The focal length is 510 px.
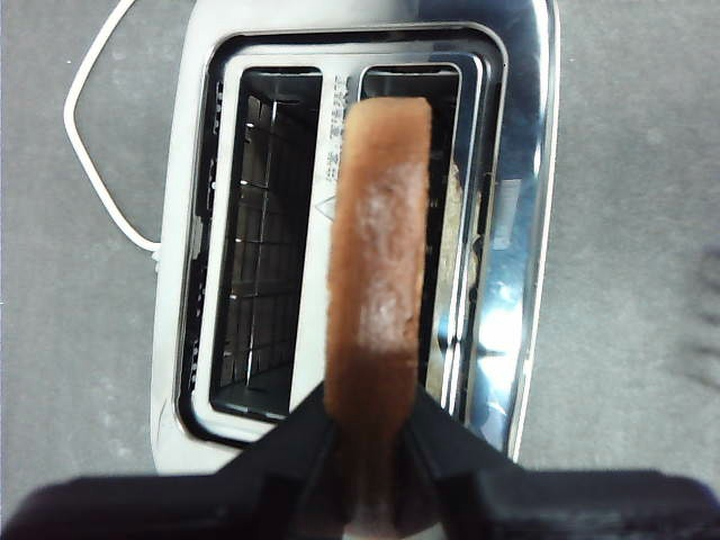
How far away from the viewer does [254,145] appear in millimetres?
228

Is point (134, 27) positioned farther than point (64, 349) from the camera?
No

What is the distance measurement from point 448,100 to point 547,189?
0.174 feet

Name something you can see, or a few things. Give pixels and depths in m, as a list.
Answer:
- bread [377, 271]: 0.088 m

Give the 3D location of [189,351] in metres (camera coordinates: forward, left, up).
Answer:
(0.221, 0.077, -0.035)

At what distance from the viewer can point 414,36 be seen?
0.188m

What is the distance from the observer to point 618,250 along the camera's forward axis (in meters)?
0.331

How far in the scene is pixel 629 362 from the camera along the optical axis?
33.0 centimetres

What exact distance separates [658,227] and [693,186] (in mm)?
32

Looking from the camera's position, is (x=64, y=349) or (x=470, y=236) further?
(x=64, y=349)

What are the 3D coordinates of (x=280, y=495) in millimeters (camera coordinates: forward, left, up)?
(69, 12, -30)

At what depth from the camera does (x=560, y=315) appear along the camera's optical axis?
34.3cm

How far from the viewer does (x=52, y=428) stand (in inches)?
19.12

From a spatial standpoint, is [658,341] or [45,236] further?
[45,236]

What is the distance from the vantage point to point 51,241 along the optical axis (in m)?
0.483

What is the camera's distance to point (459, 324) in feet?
0.590

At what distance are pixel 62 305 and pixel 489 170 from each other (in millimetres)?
451
